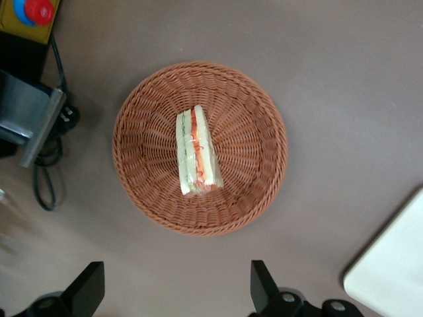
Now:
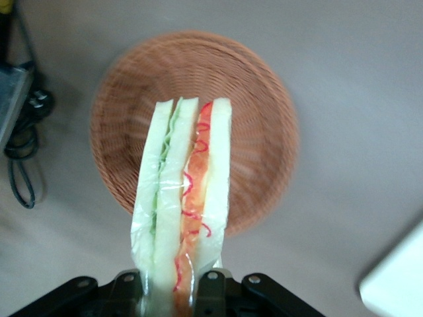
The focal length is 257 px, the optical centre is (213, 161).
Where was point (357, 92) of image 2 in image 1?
[333, 110]
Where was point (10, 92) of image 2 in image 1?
[49, 108]
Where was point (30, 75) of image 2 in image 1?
[64, 94]
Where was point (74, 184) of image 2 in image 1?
[91, 189]
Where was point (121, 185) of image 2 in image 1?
[137, 188]
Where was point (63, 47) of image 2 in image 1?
[89, 71]
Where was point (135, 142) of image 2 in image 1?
[148, 151]
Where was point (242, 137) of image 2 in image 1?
[240, 146]
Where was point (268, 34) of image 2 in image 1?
[260, 63]
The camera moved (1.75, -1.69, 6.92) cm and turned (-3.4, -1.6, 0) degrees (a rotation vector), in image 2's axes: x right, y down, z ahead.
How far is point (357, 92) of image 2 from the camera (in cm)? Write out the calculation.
Same point in image 1: (333, 110)
Lens distortion: small
With the camera's turn undone = (333, 110) rotated by (3.4, 1.6, 0) degrees = (344, 93)
Disparity in x = 344 − 357 = -13 px
Pixels from centre = 344 − 213 = 131 px
Depth = (focal length × move right − pixels from centre × move ahead) ÷ disparity = (257 × 1.75 − 131 × 6.92) ÷ (-13) = (449.75 − 906.52) ÷ (-13) = -456.77 ÷ (-13) = 35.1 cm
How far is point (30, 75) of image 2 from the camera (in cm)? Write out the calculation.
Same point in image 1: (64, 94)
Lens distortion: small
With the camera's turn undone = (64, 94) rotated by (3.4, 1.6, 0) degrees = (71, 79)
Disparity in x = 71 − 30 = 41 px
Pixels from centre = 71 − 213 = -142 px
Depth = (focal length × move right − pixels from centre × move ahead) ÷ disparity = (257 × 1.75 − (-142) × 6.92) ÷ 41 = (449.75 − (-982.64)) ÷ 41 = 1432.39 ÷ 41 = 34.9 cm
